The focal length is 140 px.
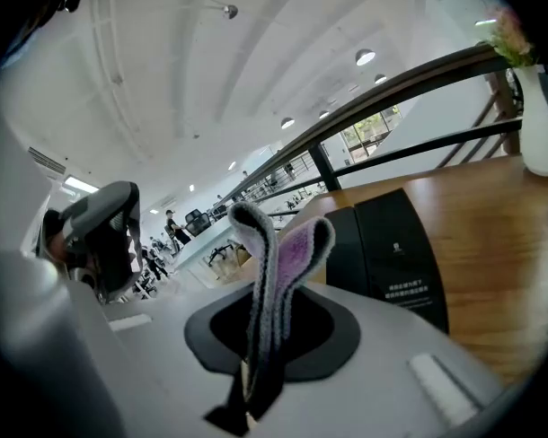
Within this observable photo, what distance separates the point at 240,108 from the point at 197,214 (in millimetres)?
4197

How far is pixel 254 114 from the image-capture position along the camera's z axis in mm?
4626

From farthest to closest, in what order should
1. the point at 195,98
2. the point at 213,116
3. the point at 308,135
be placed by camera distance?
the point at 213,116 > the point at 195,98 > the point at 308,135

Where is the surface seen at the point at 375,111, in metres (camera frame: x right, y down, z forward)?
(0.370, -0.391, 0.346)

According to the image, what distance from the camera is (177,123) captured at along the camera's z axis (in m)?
3.212

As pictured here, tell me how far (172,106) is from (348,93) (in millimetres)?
6197

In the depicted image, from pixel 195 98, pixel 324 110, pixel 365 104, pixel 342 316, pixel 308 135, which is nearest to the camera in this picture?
pixel 342 316

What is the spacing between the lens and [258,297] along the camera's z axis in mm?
78

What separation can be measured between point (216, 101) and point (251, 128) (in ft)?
6.038

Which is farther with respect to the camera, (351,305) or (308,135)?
(308,135)

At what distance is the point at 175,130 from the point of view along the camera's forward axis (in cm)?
343.3

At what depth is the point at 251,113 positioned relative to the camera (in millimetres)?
4581

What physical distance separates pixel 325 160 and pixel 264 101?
5.712 meters

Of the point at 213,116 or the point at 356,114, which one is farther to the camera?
the point at 213,116

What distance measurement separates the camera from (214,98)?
3.125 metres

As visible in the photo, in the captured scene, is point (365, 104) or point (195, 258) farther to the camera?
point (195, 258)

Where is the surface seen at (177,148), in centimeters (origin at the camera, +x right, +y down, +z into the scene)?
(-355.3, -255.0, 405.9)

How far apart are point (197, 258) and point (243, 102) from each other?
5394 millimetres

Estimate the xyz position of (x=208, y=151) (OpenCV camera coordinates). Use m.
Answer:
(-2.566, -2.641, 4.728)

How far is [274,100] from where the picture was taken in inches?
173.50

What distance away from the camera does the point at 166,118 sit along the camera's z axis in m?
2.775

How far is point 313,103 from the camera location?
481.6cm

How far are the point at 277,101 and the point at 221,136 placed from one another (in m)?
2.680
